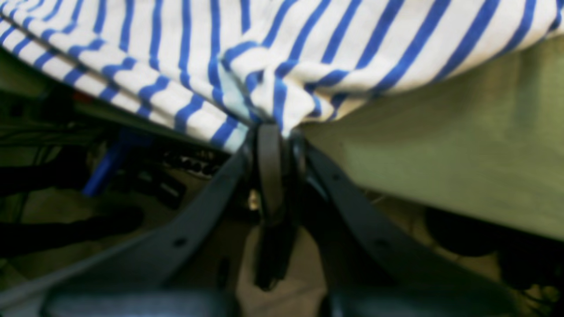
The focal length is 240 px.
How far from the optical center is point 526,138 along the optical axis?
10.6 centimetres

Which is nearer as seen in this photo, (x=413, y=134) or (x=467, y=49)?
(x=467, y=49)

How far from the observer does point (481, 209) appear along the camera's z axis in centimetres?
11.0

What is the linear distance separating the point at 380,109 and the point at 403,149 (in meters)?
0.022

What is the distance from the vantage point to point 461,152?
111mm

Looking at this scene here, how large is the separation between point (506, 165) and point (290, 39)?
0.375ft

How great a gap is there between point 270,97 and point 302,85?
0.016 m

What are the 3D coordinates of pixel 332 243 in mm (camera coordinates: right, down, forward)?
(16, 26, 75)

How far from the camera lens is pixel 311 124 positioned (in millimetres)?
124

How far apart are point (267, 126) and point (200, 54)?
0.064 m

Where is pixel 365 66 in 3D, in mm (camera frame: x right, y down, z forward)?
(37, -41, 106)

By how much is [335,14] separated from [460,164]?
3.54 inches

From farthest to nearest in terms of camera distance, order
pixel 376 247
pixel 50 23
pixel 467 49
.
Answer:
pixel 50 23
pixel 467 49
pixel 376 247

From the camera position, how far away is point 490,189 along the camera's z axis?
0.109 m

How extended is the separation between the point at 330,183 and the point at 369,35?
0.071 metres

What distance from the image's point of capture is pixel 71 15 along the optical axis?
0.510 ft

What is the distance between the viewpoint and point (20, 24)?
0.499 ft

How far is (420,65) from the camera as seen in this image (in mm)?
98

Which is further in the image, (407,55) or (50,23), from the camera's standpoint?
(50,23)

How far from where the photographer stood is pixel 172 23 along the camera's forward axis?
134 millimetres

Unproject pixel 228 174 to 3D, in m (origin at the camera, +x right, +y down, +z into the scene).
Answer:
(-0.019, 0.005, 0.085)

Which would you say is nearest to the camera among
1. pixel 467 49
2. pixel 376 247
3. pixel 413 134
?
pixel 376 247
